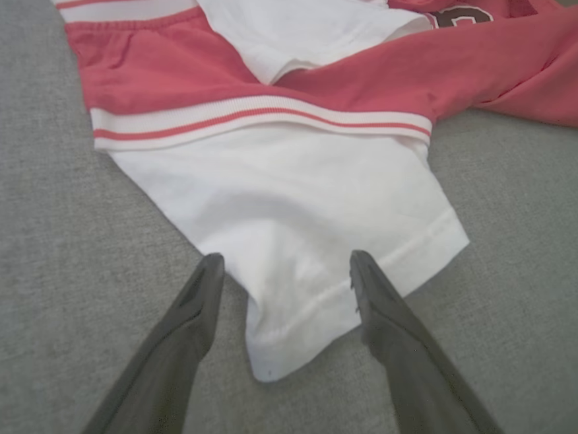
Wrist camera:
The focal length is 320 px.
- Tell me the distance between the camera and the sleeve hem near <319, 324>. (Unit: cm)
- 11.3 centimetres
- Say how much deeper the point at <121, 95> sits than the point at <270, 357>. (Unit: cm)
- 2.8 centimetres
- Please report the distance between the lens and the point at <100, 384>. (Unit: cm)
- 9.3 centimetres
- Taking 30 centimetres as the threshold, is the point at <255, 187> beyond it from the camera? Yes or no?
- No
- In this picture, how far from the camera is the point at <212, 369> in cm?
- 10.4 centimetres
- Could you estimate how far the point at <194, 296> is from the camera in cm?
- 8.3 centimetres
